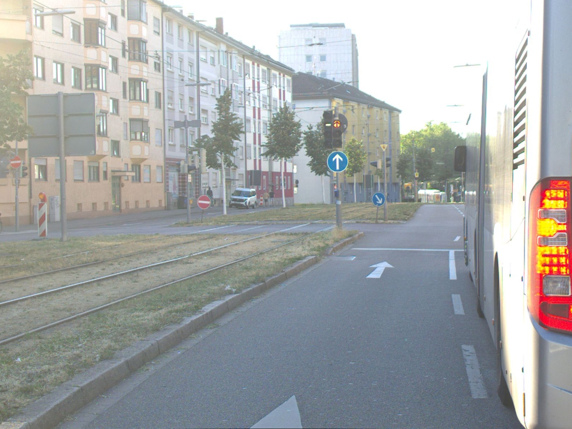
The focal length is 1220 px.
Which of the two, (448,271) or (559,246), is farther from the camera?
(448,271)

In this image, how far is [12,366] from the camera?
9885 millimetres

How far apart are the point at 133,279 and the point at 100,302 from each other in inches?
161

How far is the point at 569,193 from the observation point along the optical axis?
17.1ft

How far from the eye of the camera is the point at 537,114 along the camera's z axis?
6.14m

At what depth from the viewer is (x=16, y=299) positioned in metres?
17.1

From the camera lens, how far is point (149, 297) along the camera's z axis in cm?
1661

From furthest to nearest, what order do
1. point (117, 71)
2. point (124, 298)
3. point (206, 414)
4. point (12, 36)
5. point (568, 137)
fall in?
point (117, 71)
point (12, 36)
point (124, 298)
point (206, 414)
point (568, 137)

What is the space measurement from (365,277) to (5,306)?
7484 mm

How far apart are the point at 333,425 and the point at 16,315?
25.3 feet

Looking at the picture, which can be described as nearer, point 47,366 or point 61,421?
point 61,421

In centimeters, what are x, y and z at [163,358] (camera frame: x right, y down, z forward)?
(-108, 126, 1080)

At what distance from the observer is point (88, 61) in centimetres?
7311

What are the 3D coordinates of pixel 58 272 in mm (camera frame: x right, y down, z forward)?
(-4344, 1099, 23345)

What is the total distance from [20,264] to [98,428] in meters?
18.5

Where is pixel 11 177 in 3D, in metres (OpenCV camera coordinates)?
(-13.91, -1.88, 62.02)

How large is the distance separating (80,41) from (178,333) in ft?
203

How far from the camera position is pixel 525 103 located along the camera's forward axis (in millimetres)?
5738

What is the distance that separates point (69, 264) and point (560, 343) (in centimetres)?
2134

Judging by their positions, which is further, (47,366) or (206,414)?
(47,366)

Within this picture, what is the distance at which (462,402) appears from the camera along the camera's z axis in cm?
886

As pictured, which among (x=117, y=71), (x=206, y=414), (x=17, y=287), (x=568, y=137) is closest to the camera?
(x=568, y=137)

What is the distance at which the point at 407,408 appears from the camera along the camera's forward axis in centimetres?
868
